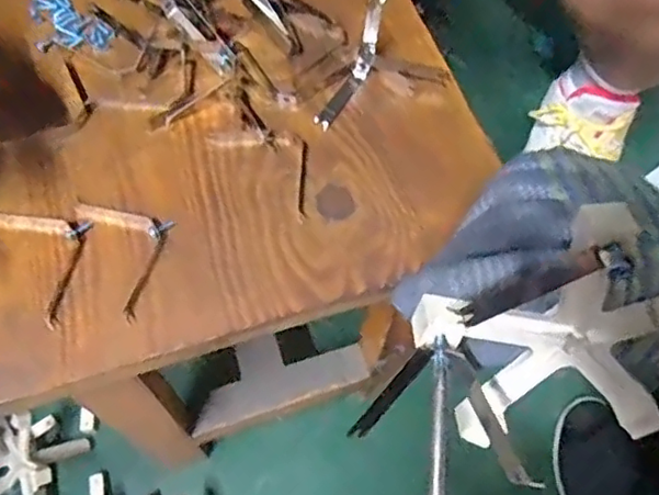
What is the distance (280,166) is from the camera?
37.5cm

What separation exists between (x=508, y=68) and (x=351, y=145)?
67.0 centimetres

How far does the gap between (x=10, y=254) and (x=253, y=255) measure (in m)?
0.128

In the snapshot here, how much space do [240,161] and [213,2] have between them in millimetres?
118

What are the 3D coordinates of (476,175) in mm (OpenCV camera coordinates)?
(84, -42, 380)

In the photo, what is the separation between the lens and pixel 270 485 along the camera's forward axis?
69.1 cm

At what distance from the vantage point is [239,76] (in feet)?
1.309

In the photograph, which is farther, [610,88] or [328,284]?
[610,88]

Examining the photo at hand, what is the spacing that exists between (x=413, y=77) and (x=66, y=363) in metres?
0.256

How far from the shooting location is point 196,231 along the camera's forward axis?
1.171 ft

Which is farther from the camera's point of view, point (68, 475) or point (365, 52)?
point (68, 475)

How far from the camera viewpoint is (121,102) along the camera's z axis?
388 millimetres

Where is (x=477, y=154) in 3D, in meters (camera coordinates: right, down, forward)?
(0.087, -0.055, 0.389)

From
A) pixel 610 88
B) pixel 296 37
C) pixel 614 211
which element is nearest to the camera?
pixel 614 211

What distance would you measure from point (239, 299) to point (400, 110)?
0.153 metres

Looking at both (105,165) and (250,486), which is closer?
(105,165)

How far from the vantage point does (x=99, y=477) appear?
0.666 meters

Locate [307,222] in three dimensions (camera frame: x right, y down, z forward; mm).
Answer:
(-12, -14, 363)

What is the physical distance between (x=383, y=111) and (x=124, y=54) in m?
0.162

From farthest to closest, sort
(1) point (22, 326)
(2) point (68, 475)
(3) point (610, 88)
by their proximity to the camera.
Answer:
(3) point (610, 88) > (2) point (68, 475) > (1) point (22, 326)

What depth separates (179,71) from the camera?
1.297 ft

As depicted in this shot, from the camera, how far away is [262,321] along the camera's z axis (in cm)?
33.8

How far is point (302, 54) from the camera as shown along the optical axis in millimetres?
411
